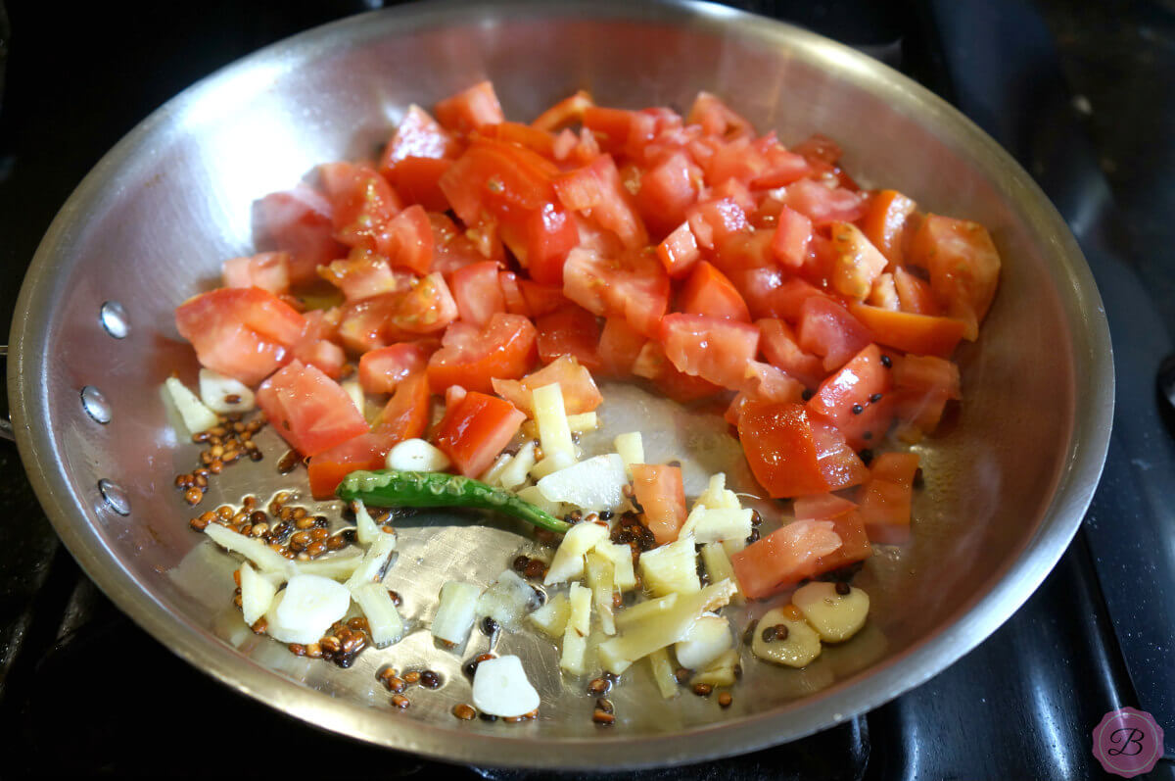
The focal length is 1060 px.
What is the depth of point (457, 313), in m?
0.262
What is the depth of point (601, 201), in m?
0.264
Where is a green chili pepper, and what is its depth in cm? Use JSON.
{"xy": [441, 495], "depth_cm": 23.2}
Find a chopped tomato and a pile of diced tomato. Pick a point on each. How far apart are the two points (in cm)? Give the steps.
Chopped tomato: pixel (240, 330), depth ≈ 25.3 cm
Pile of diced tomato: pixel (599, 288), depth ≈ 25.6 cm
Gap in the image plane ≈ 8.7 cm
Depth gap = 25.6 - 25.3 = 0.3 cm
Total distance = sqrt(gap in the image plane^2 + depth gap^2) = sqrt(8.7^2 + 0.3^2) = 8.7 cm
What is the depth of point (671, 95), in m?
0.306
